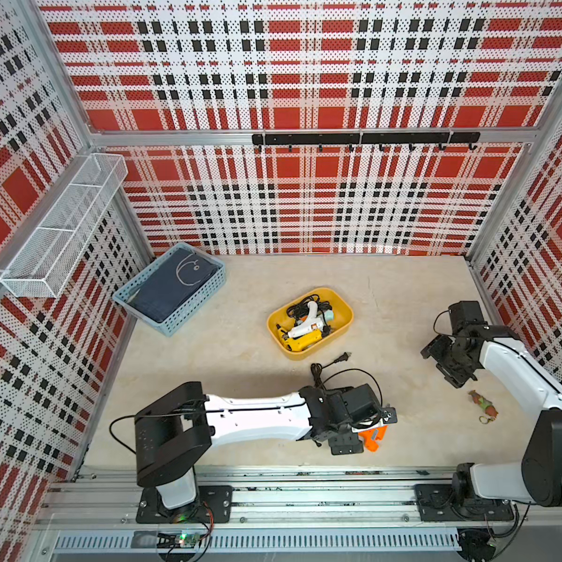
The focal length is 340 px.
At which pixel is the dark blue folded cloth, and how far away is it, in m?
(184, 270), 1.093 m
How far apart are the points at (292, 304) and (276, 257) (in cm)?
31.7
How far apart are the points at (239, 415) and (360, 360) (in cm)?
56.6
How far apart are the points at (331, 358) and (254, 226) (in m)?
0.54
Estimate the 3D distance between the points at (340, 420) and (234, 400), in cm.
21.2
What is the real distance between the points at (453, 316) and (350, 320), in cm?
30.8
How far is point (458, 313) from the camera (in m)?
0.73
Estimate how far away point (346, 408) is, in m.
0.61
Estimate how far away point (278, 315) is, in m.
1.01
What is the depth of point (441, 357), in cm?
78.8
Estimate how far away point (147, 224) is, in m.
1.18
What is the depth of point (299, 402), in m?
0.56
